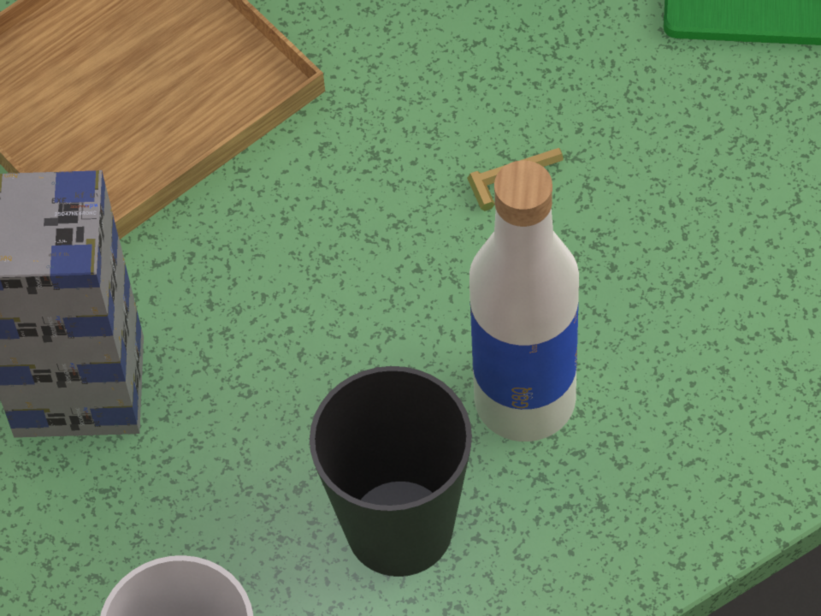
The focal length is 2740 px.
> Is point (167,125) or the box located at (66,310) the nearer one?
The box located at (66,310) sits closer.
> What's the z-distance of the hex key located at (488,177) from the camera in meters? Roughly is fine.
Approximately 1.7 m.
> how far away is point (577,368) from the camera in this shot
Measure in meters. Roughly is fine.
About 1.6 m.
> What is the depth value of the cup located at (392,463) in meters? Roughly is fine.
Somewhere near 1.6 m.
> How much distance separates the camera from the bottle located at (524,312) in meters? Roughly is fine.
Approximately 1.5 m.
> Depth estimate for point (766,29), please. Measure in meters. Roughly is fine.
It's 1.7 m away.
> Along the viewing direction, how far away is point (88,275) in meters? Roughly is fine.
Roughly 1.5 m from the viewpoint.
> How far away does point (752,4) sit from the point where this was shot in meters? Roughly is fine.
Estimated at 1.7 m.
